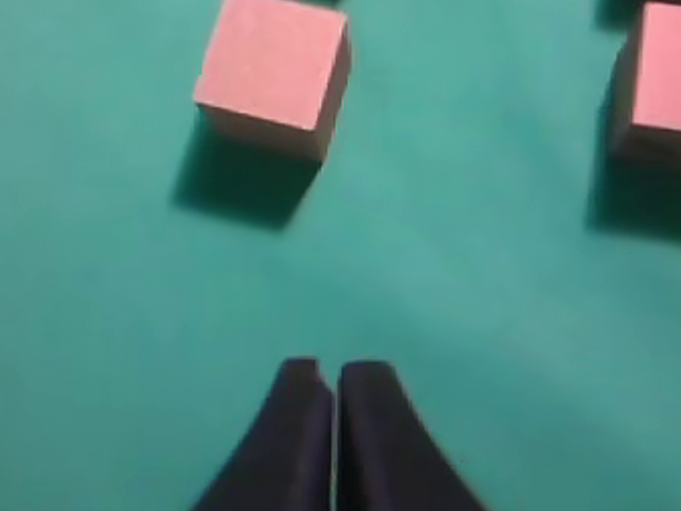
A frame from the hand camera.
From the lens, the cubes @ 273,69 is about 236 mm away.
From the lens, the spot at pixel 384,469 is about 92 mm away.
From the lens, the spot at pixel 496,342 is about 244 mm away.
